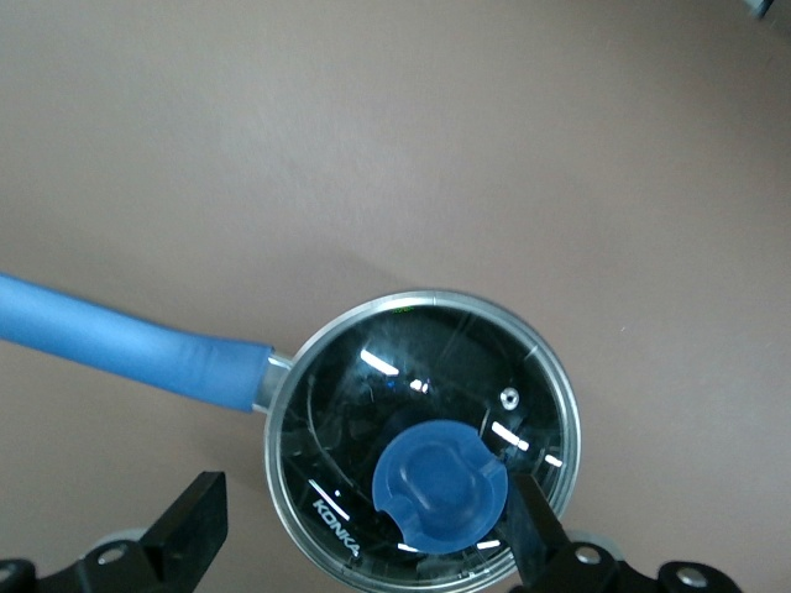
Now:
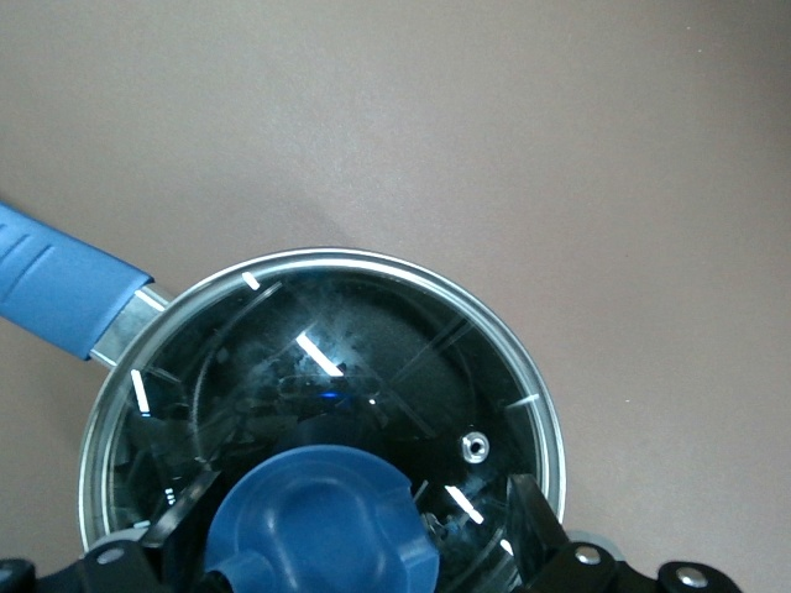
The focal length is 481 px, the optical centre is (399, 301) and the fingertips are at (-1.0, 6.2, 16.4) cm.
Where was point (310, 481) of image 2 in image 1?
[419, 446]
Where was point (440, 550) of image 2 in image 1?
[505, 465]
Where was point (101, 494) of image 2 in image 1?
[282, 490]
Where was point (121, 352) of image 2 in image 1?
[270, 401]
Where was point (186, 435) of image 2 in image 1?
[310, 437]
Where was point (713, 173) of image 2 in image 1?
[644, 135]
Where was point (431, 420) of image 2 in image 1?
[477, 390]
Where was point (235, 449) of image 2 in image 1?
[350, 437]
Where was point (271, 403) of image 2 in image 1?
[363, 403]
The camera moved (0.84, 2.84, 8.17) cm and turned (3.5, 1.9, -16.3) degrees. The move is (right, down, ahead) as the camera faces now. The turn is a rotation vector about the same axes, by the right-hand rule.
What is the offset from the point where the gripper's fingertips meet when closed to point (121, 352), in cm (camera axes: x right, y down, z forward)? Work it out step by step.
Same point in image 1: (270, 401)
Lens distortion: small
With the camera's turn undone = (270, 401) rotated by (-3.5, -1.9, 16.3) degrees = (224, 389)
Parallax in x = 224 - 121 = 103 px
Pixels from centre = 224 - 399 = -175 px
Depth = (focal length * move right - pixels from centre * move ahead) / parallax = (481 * 0.84 - (-175) * 8.17) / 103 = (404.04 - (-1429.75)) / 103 = 1833.79 / 103 = 17.8 cm
Right of the camera = (x - centre x) * depth / focal length = (121 - 399) * 17.8 / 481 = -10.3 cm
Down from the camera = (y - centre y) * depth / focal length = (352 - 301) * 17.8 / 481 = 1.9 cm
Offset = (right, down, depth) - fingertips = (-10.3, 1.9, 17.8) - (-1.0, 6.2, 16.4) = (-9.3, -4.3, 1.4) cm
If I closed now, would that point be between the fingertips? no
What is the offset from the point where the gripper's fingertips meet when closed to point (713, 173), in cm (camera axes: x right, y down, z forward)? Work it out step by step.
Same point in image 1: (644, 135)
Lens distortion: small
With the camera's turn undone = (644, 135) rotated by (-3.5, -1.9, 16.3) degrees = (652, 240)
Parallax in y = 240 - 173 = 67 px
Pixels from centre = 240 - 301 = -61 px
Depth = (focal length * move down - pixels from centre * move ahead) / parallax = (481 * 2.84 - (-61) * 8.17) / 67 = (1366.04 - (-498.37)) / 67 = 1864.41 / 67 = 27.8 cm
Right of the camera ≈ 18.4 cm
Down from the camera ≈ -7.6 cm
Offset = (right, down, depth) - fingertips = (18.4, -7.6, 27.8) - (-1.0, 6.2, 16.4) = (19.4, -13.8, 11.4) cm
If I closed now, would that point be between the fingertips? no
